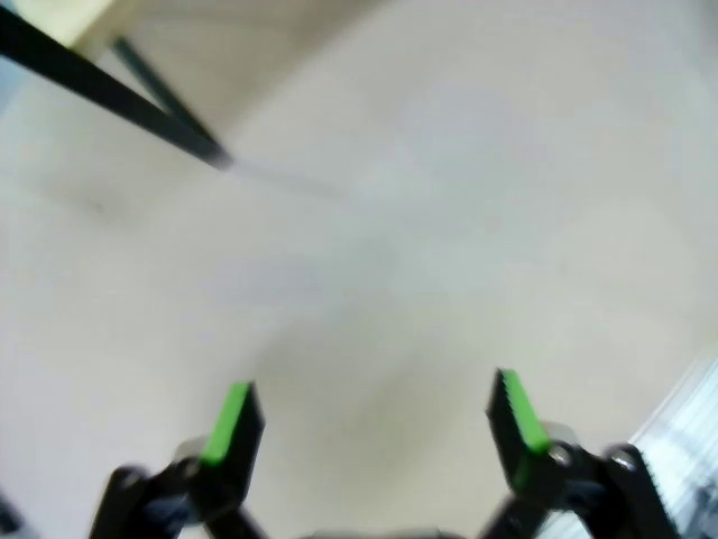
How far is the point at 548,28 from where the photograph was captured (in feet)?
0.72

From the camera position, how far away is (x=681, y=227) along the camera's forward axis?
0.776ft

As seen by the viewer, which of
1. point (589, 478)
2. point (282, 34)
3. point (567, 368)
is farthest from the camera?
point (567, 368)

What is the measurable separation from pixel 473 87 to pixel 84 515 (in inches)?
17.48

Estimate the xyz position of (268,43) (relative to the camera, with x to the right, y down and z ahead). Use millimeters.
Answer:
(-61, -153, 218)

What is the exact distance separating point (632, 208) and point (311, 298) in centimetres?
22.5

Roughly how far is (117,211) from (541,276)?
0.912 feet

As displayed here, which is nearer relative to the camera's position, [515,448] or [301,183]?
[515,448]

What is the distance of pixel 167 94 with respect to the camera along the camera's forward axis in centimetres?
22.0

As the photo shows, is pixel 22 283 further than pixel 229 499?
Yes

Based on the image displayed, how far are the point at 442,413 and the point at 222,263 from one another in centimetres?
16.7

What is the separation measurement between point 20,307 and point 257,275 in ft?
0.66

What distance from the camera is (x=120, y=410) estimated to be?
24.1cm

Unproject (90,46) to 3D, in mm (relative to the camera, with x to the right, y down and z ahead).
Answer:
(-209, -182, 216)

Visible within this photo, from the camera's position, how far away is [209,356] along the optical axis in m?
0.24

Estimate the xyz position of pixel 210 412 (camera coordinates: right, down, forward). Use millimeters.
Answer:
(-102, 82, 244)

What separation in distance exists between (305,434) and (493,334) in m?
0.14

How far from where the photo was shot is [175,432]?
244 mm

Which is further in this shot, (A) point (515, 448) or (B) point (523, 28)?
(B) point (523, 28)

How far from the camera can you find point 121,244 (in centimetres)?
23.1

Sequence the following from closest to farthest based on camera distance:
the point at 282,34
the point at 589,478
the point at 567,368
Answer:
the point at 589,478 < the point at 282,34 < the point at 567,368

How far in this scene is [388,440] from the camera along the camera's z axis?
0.25 m

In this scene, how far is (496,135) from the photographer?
229 mm
